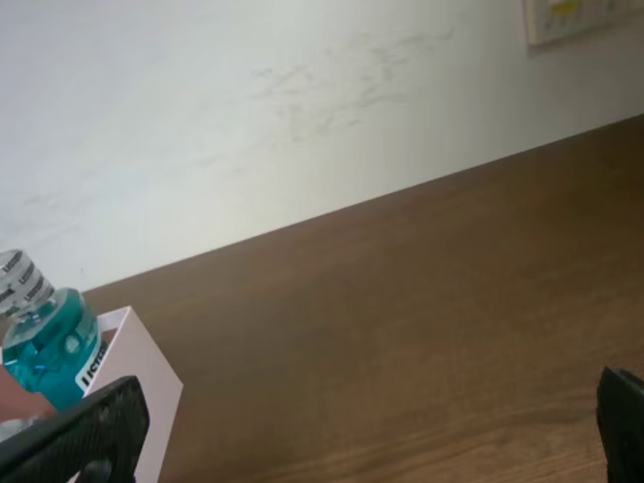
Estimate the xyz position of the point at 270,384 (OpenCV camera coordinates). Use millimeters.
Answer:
(-42, 119, 365)

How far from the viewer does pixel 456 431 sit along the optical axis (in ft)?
0.89

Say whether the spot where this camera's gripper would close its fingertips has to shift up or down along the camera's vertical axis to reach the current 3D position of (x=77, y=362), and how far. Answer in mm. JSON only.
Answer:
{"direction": "down", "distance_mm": 43}

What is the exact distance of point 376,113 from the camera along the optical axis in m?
0.57

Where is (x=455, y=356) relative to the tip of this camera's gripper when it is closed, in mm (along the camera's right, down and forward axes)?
(95, 53, 231)

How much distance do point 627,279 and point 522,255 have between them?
92 mm

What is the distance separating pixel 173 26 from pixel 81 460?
21.44 inches

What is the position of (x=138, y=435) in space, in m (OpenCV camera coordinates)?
(-0.036, 0.038, 0.087)

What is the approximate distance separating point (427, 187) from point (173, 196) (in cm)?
35.1

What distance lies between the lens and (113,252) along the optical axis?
64.5cm

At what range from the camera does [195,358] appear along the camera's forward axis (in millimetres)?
430

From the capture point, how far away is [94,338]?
310 millimetres

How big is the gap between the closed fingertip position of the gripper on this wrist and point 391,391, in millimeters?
240

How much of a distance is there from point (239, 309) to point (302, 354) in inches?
4.89

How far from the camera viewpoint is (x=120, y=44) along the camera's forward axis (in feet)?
1.72

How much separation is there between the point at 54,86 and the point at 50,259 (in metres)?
0.24

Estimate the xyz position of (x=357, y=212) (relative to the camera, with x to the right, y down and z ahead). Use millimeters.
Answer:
(50, -40, 601)

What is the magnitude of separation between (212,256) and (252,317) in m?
0.20

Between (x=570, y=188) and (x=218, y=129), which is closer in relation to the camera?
(x=570, y=188)

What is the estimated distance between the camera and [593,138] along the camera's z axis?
22.60 inches

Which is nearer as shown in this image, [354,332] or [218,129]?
[354,332]

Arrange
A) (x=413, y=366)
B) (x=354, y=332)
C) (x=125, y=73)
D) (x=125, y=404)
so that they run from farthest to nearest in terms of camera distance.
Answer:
(x=125, y=73)
(x=354, y=332)
(x=413, y=366)
(x=125, y=404)

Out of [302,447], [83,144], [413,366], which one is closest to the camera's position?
[302,447]

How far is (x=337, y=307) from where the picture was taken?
427 mm

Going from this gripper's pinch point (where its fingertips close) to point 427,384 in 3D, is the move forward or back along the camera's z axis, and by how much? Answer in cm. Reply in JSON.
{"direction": "forward", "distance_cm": 21.7}

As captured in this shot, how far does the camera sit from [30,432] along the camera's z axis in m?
0.07

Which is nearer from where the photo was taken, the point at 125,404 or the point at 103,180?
the point at 125,404
